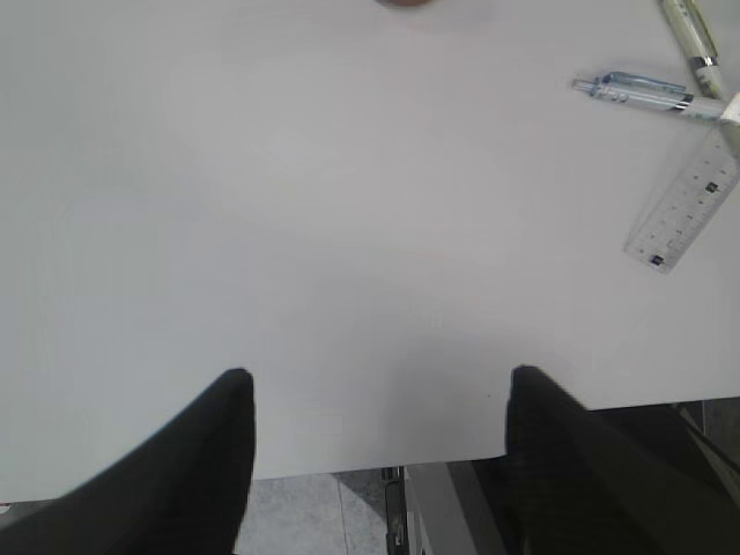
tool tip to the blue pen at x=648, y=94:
28.5 cm
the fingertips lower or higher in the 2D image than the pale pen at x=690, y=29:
lower
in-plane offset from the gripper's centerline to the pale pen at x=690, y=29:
right 17.8 cm / up 7.7 cm
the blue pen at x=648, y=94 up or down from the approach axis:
up
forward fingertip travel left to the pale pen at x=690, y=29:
25.0 cm
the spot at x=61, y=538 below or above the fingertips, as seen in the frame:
below
